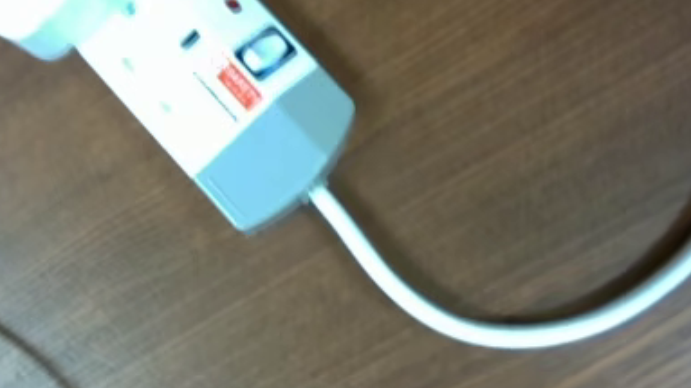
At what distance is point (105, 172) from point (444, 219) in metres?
0.143

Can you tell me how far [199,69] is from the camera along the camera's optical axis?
0.219 m

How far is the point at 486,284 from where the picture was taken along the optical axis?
0.235 m

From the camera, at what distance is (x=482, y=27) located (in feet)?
0.800

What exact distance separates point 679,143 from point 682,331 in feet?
0.232

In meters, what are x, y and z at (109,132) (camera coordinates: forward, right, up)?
(0.244, -0.102, 0.027)

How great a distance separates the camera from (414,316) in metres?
0.234

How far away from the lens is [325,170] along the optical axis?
8.67 inches

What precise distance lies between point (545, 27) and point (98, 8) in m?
0.171

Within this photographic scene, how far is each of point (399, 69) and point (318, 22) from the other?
39mm

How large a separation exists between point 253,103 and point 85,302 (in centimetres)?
11.3

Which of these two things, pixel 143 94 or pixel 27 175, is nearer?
pixel 143 94

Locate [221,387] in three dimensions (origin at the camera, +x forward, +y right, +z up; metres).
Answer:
(0.234, -0.052, -0.080)

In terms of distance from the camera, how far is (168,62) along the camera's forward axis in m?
0.219

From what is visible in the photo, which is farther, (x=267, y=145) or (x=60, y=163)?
(x=60, y=163)

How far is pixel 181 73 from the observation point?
219 millimetres

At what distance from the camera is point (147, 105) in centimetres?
22.0

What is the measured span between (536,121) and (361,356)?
115 millimetres

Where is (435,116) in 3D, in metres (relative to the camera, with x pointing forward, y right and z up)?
(0.241, 0.035, 0.030)

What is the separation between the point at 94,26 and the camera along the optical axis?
0.218 m

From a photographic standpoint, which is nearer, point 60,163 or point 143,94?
point 143,94
